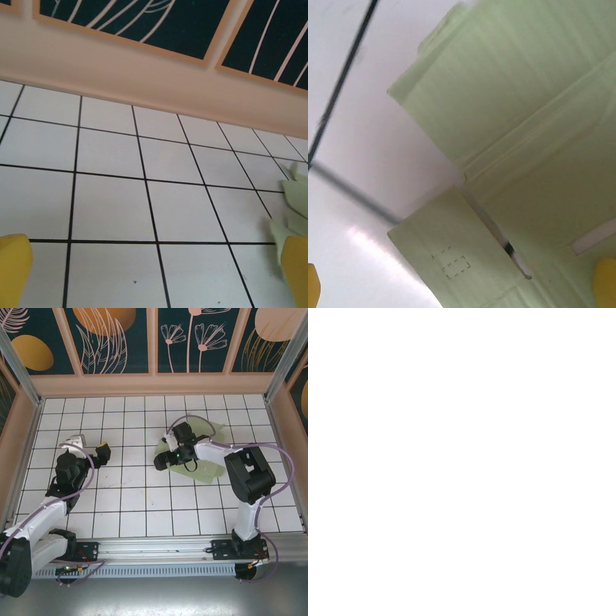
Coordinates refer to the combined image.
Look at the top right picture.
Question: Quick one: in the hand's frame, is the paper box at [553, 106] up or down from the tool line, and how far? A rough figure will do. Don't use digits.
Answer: five centimetres up

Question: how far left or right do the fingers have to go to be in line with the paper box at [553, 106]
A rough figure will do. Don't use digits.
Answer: four centimetres to the right

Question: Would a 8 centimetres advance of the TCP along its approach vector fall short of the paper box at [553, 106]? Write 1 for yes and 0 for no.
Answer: 0

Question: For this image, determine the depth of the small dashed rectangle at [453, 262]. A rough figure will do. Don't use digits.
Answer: eleven centimetres

